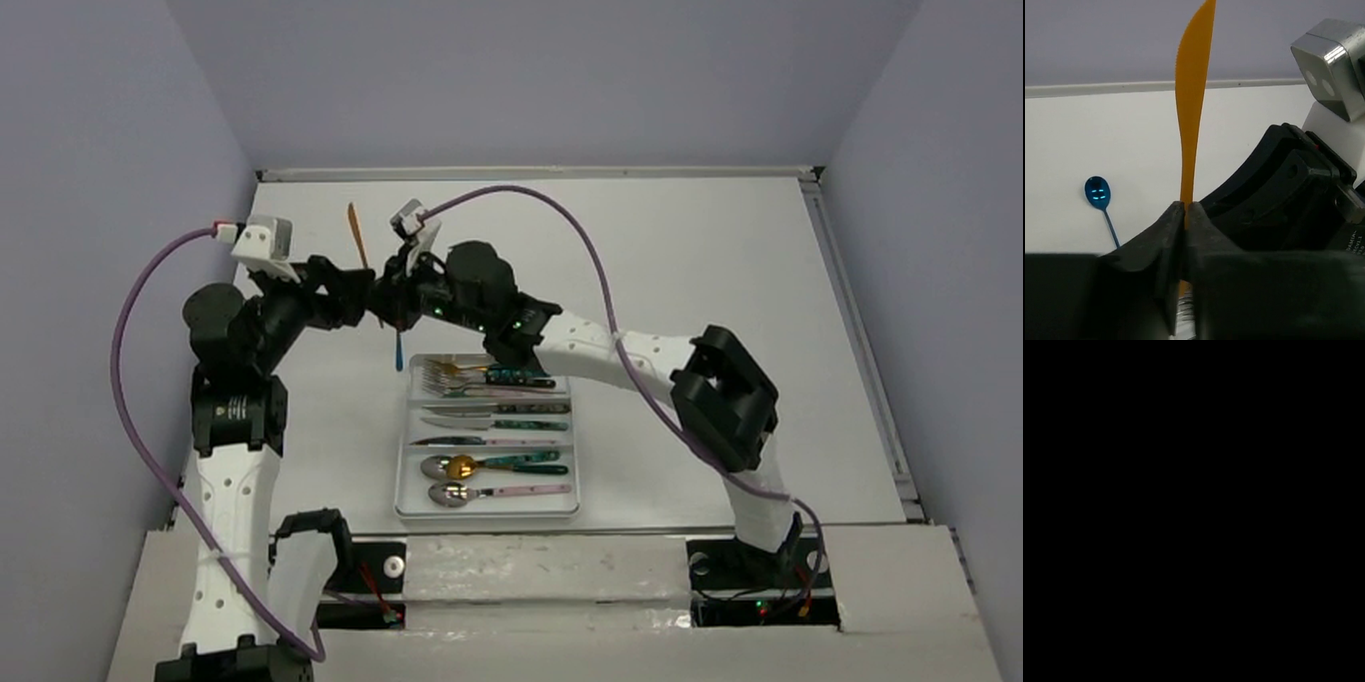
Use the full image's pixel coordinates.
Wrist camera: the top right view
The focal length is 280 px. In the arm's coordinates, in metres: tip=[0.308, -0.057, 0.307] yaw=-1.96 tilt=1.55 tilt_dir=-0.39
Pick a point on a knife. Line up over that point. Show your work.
Knife: at (1194, 106)
Spot straight below the gripper: (1137, 315)
Offset right in the image ≈ -0.006 m, ignoring height (the point only appears right of the landing spot because of the viewpoint)
Offset up in the image ≈ 0.028 m
Image right, in the arm's axes = (cos(yaw), sin(yaw)) = (cos(-1.96), sin(-1.96)) = (-0.379, -0.925)
Image up, in the arm's axes = (-sin(yaw), cos(yaw)) = (0.925, -0.379)
Move = offset right × image right + offset up × image up = -0.006 × (-0.379, -0.925) + 0.028 × (0.925, -0.379) = (0.028, -0.005) m
Target = tip + move = (0.308, -0.057) + (0.028, -0.005) = (0.336, -0.062) m
Length of the move = √(0.028² + (-0.005)²) = 0.028 m
Lined up already (within 0.02 m)? 0.028 ≥ 0.02, so no
